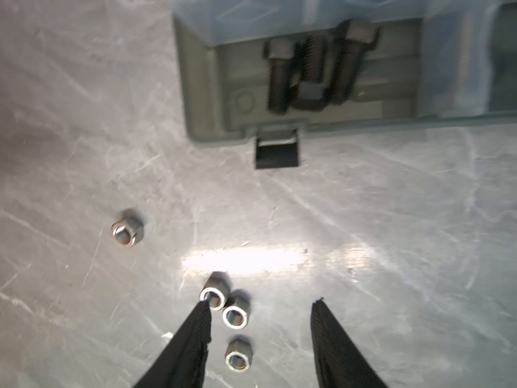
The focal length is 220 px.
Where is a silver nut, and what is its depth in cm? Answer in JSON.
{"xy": [238, 357], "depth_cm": 21.4}
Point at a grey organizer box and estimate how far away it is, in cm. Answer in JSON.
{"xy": [464, 63], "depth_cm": 10.3}
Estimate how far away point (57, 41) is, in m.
0.184
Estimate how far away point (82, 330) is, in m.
0.249
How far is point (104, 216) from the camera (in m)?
0.212
